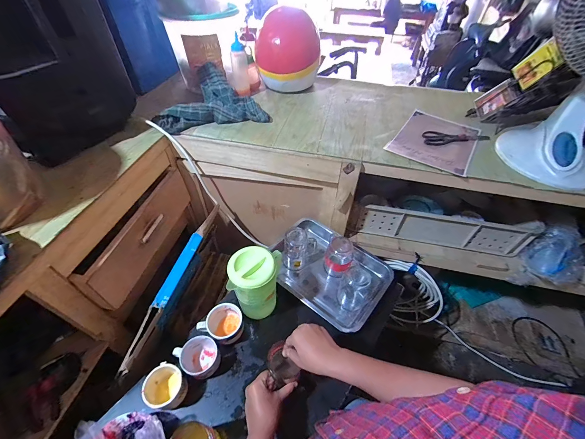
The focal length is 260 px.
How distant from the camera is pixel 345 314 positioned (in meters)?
0.736

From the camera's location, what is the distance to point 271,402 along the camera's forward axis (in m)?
0.497

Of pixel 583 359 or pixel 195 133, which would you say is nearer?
pixel 195 133

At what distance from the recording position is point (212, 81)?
35.29 inches

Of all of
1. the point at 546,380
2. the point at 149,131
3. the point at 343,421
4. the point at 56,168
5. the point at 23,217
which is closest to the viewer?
the point at 343,421

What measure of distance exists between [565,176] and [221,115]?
0.944 metres

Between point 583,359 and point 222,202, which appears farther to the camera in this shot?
point 583,359

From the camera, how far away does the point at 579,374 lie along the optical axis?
120.2cm

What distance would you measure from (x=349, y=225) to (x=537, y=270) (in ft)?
2.060

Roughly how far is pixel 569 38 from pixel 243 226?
1.032 m

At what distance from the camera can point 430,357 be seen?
1423 millimetres

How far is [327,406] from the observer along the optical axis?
0.619 m

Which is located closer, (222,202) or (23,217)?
(23,217)

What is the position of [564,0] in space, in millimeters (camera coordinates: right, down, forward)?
(573, -461, 553)

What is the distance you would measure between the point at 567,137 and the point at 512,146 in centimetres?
11.2

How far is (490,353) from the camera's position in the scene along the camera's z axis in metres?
1.298

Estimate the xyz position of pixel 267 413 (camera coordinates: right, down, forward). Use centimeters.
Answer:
(-4.5, 35.2, 47.9)

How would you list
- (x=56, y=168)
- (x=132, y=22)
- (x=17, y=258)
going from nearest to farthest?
(x=17, y=258)
(x=56, y=168)
(x=132, y=22)

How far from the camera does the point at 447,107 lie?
3.159 feet

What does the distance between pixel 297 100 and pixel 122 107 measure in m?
0.549

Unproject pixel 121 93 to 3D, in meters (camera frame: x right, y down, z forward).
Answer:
(-0.474, -0.349, 0.727)

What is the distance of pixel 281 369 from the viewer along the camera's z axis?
22.78 inches

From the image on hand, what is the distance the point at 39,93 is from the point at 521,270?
1.448 meters
